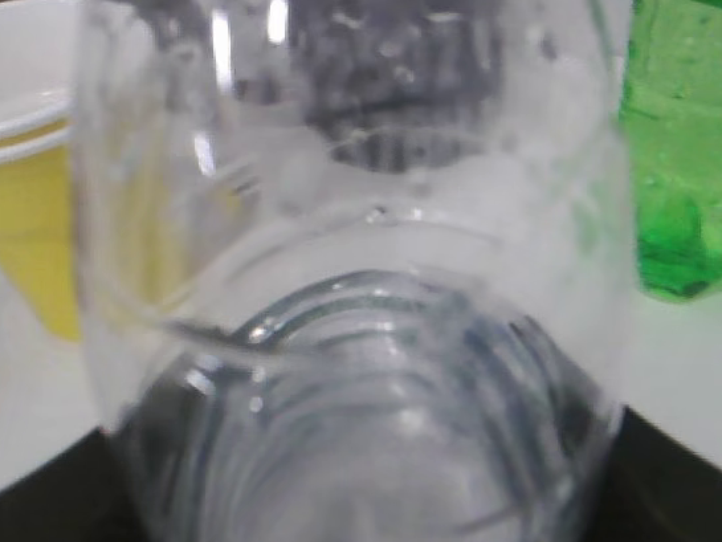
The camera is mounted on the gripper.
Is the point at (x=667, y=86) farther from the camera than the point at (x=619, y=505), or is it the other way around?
The point at (x=667, y=86).
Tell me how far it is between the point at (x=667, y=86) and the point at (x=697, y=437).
Around 8.7 centimeters.
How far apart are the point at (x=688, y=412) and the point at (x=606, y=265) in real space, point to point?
Around 5.1 centimeters.
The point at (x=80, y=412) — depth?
Around 17.8 centimeters.
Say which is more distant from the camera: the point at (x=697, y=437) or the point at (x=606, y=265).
The point at (x=606, y=265).
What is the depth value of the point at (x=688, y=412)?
Around 16.2 centimeters.
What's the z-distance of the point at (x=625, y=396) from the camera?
Around 16.7 centimeters.
